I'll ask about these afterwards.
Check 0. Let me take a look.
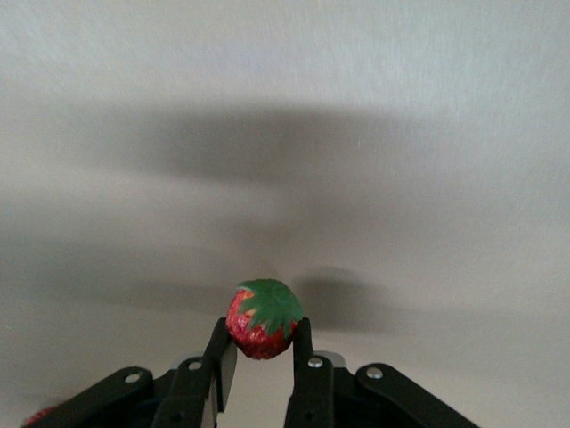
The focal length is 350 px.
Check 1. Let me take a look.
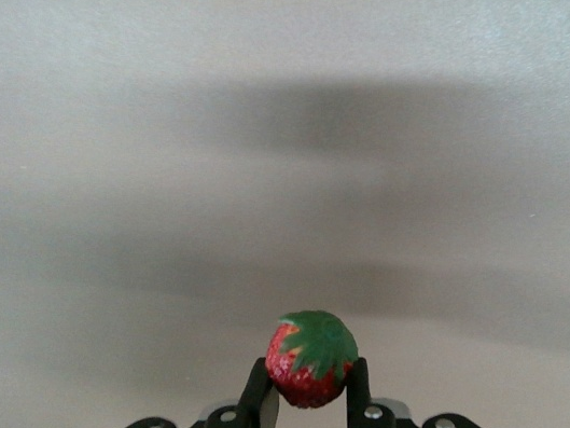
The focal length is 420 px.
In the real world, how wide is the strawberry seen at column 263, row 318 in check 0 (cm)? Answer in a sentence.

That'd be about 2.9 cm.

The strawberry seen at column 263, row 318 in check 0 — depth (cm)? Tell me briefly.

Maybe 14.0 cm.

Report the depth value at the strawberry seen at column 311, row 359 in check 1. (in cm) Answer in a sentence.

I'd estimate 13.7 cm.

